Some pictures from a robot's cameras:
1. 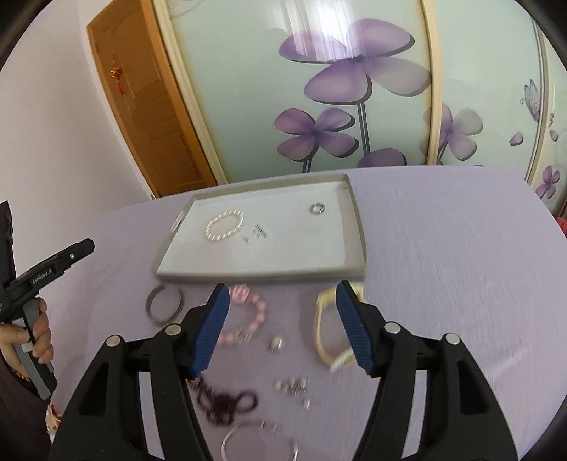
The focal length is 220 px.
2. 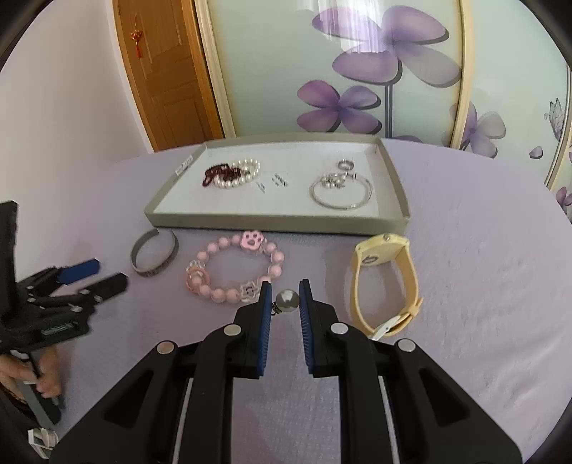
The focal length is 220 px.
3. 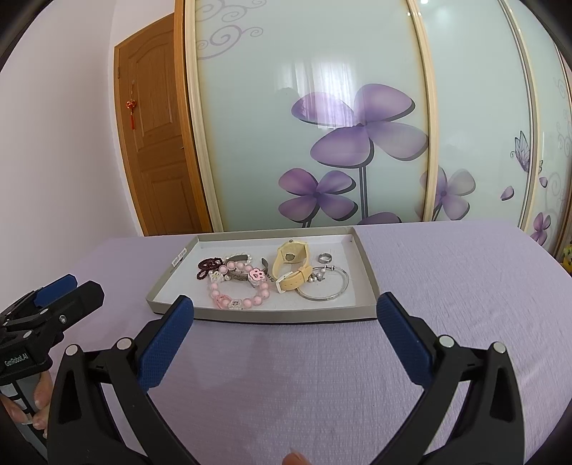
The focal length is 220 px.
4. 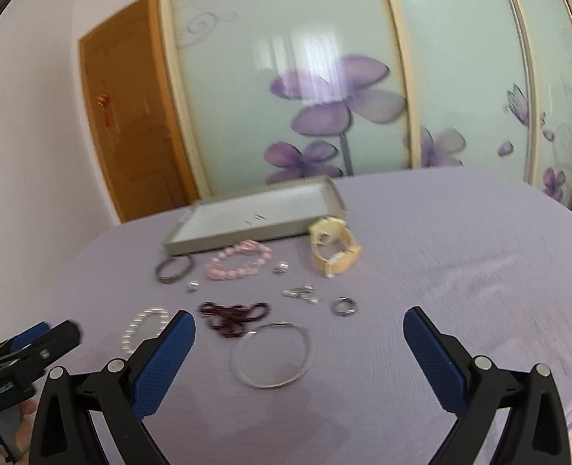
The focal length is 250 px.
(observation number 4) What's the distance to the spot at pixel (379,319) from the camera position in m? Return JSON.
{"result_m": 0.217}

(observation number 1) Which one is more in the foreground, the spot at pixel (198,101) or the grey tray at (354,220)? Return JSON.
{"result": "grey tray at (354,220)"}

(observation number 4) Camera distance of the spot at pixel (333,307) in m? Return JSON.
{"result_m": 0.245}

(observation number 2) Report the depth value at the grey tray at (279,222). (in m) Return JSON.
{"result_m": 0.216}

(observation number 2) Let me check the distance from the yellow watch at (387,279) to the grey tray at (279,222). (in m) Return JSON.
{"result_m": 0.115}

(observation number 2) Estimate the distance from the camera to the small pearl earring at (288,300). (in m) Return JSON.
{"result_m": 0.118}

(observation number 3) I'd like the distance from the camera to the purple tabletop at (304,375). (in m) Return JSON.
{"result_m": 0.182}

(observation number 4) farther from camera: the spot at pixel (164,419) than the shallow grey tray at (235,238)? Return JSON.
{"result": false}

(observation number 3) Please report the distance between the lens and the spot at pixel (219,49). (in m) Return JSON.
{"result_m": 0.546}

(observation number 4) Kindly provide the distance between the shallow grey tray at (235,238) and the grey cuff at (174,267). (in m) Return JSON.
{"result_m": 0.112}

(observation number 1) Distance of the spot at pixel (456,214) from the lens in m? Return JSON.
{"result_m": 0.272}

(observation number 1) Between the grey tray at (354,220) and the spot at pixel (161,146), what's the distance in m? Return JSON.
{"result_m": 1.587}

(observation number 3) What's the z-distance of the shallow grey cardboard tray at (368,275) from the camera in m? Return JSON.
{"result_m": 0.304}

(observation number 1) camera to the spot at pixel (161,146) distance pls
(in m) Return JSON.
{"result_m": 1.367}

